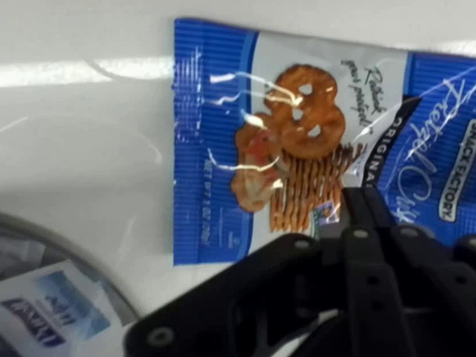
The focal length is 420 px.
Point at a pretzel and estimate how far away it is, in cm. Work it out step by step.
Pixel: (306, 145)
Endpoints: (290, 67), (325, 155)
Size in pixels = √((325 - 290)² + (155 - 67)²) = 95 px
Actual size ≈ 4.7 cm
Distance from the camera = focal length · actual size / size in pixels = 420 · 4.7 / 95 = 20.8 cm
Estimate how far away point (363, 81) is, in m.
0.21
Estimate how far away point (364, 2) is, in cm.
20.2
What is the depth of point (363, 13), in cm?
20.4
